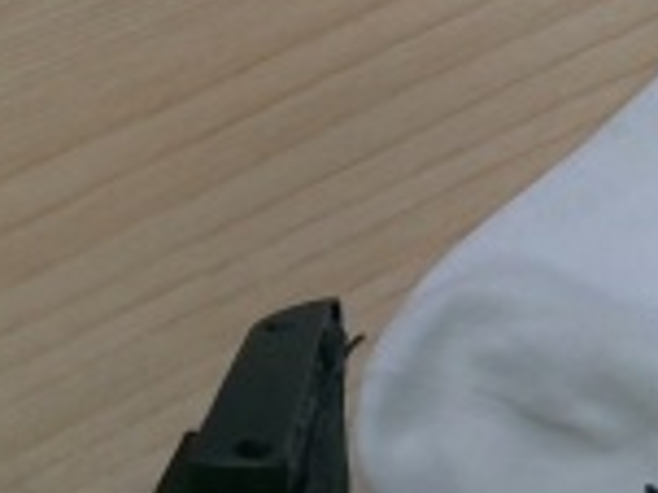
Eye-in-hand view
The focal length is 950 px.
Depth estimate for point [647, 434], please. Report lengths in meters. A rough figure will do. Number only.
0.13
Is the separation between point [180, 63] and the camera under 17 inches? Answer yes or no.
yes
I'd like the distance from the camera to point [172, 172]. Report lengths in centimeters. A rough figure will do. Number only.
18
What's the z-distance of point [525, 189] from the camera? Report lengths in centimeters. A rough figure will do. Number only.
16
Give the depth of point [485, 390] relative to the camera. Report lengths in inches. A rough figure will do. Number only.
5
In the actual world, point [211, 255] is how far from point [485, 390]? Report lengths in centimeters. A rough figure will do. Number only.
6
